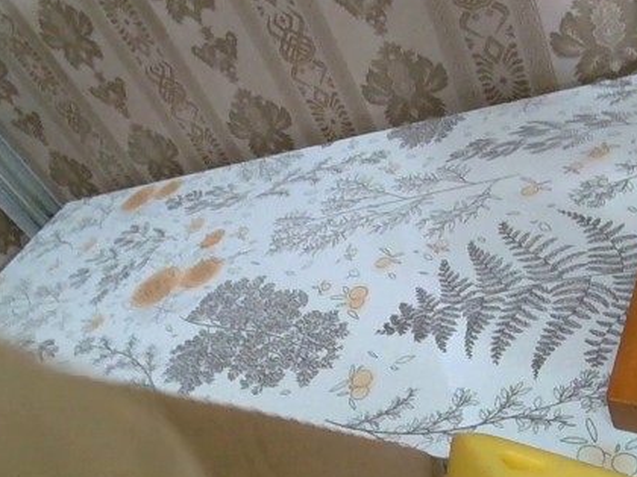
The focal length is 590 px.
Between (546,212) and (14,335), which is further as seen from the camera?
(14,335)

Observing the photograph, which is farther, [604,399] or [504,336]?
[504,336]

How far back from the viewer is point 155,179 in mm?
631

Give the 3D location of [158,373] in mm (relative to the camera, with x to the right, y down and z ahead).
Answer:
(-96, 81, 352)

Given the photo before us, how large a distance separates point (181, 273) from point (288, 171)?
11.9cm

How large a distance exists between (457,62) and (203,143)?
0.257 meters

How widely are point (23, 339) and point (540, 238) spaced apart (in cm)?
39.8

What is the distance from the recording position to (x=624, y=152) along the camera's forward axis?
0.312m

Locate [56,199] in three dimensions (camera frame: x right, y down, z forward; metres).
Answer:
(-0.320, -0.048, 0.720)

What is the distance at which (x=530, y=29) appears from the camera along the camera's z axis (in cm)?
38.4

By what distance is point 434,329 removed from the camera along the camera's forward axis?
0.916ft

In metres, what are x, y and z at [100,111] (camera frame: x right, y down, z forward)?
(-0.217, -0.127, 0.587)

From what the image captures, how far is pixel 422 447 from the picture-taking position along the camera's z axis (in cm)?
23.4

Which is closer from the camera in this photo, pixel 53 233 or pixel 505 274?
pixel 505 274

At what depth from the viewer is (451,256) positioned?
0.312 m

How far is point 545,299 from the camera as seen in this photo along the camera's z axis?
263mm

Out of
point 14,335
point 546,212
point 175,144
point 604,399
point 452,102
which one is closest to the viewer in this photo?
point 604,399

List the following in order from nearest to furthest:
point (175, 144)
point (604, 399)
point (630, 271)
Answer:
point (604, 399)
point (630, 271)
point (175, 144)

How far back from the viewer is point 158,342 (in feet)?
1.236

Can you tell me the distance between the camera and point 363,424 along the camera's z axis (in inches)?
10.08

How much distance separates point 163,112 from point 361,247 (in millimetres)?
294

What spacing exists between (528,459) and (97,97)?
57.9 cm

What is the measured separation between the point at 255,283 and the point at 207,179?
0.648ft
